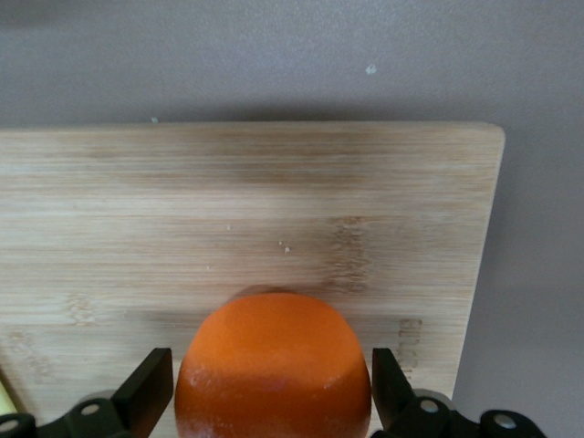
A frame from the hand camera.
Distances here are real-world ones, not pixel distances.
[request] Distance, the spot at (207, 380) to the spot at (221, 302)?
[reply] Around 0.045 meters, point to point.
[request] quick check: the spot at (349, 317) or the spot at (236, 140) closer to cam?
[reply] The spot at (236, 140) is nearer the lens.
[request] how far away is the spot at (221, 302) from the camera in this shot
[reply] 0.159 meters from the camera.
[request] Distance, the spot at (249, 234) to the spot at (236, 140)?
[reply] Looks like 0.039 meters.
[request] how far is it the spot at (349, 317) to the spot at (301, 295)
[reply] roughly 0.024 meters
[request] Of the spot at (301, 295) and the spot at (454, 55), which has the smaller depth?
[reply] Closer: the spot at (454, 55)
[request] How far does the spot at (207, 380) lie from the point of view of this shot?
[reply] About 0.118 meters from the camera.
